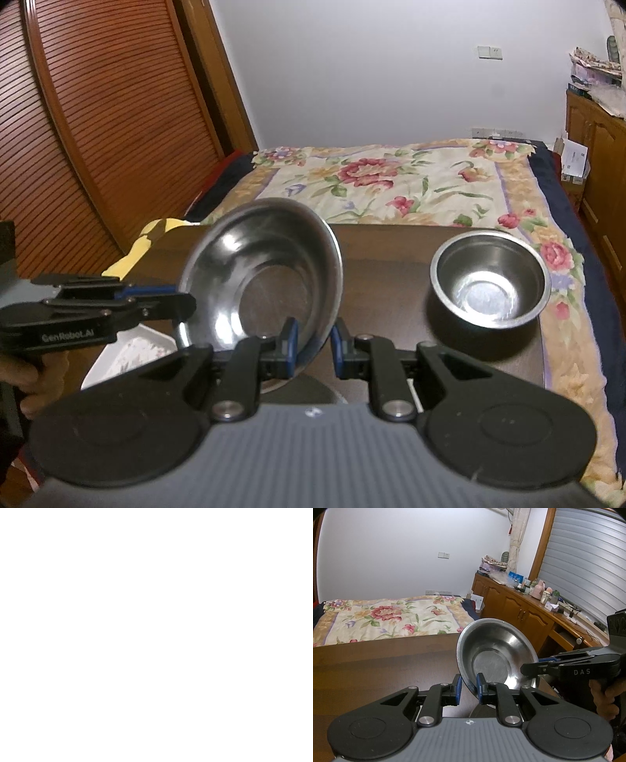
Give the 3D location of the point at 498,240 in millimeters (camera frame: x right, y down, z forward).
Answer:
(203, -18, 278)

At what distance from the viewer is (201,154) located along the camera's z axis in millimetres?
1269

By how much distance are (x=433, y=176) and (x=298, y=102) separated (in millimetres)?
1514

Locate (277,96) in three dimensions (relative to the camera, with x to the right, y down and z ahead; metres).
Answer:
(-0.327, -1.315, 2.093)

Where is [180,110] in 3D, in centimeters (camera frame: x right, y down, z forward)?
(-62.6, -67.2, 109.5)

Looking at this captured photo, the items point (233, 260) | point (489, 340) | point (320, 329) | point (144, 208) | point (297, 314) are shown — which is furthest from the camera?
point (144, 208)

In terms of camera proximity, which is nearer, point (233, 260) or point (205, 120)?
point (233, 260)

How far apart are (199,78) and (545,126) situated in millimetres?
2254

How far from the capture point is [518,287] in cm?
26.0

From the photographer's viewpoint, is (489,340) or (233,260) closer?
(233,260)

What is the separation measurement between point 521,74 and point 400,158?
128.1 centimetres

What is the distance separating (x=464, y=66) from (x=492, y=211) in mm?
1382

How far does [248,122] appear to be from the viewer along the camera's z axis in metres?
2.319

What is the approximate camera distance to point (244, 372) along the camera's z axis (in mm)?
81

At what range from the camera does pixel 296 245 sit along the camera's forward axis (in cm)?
18.3

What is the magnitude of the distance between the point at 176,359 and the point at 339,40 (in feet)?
7.226

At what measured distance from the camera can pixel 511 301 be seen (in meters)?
0.258

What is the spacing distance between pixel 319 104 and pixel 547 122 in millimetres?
1770

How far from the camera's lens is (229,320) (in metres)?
0.194

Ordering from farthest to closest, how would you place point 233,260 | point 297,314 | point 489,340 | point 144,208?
1. point 144,208
2. point 489,340
3. point 233,260
4. point 297,314

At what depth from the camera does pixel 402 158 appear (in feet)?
4.011

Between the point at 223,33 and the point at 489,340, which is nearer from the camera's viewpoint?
the point at 489,340

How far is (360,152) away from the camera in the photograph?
137.8cm
